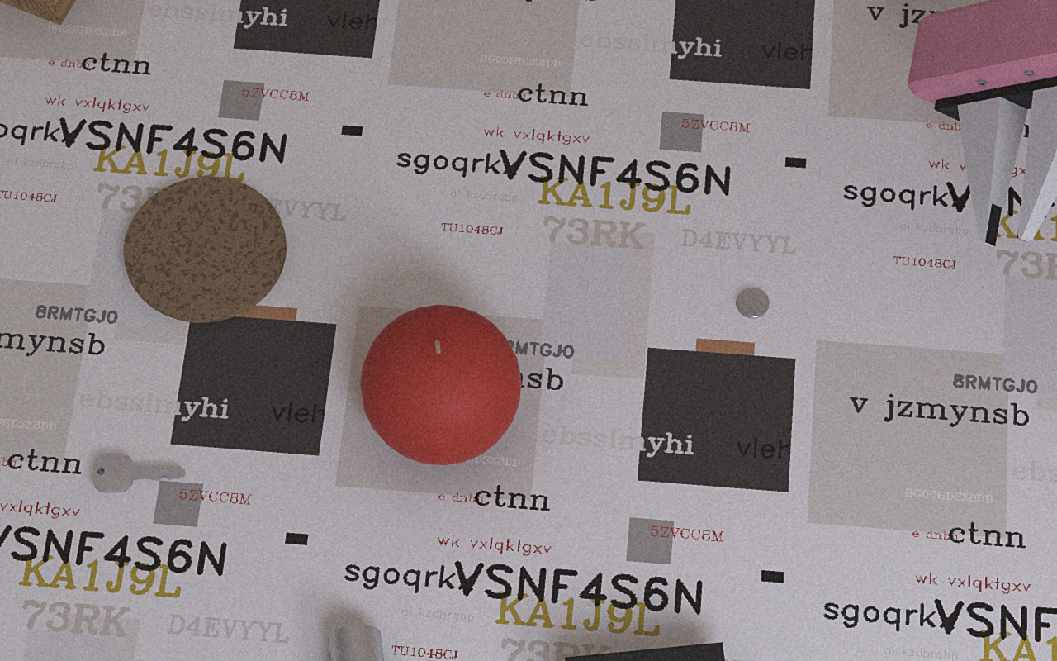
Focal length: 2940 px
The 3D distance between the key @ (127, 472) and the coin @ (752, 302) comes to thirty-five centimetres.
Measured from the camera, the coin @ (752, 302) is one hundred fifty-eight centimetres away.
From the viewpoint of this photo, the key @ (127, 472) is one hundred fifty-four centimetres away.
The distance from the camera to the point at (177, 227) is one hundred sixty-one centimetres.
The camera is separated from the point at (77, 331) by one hundred fifty-eight centimetres.
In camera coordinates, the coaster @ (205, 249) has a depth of one hundred sixty centimetres.
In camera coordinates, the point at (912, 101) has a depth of one hundred sixty-four centimetres.
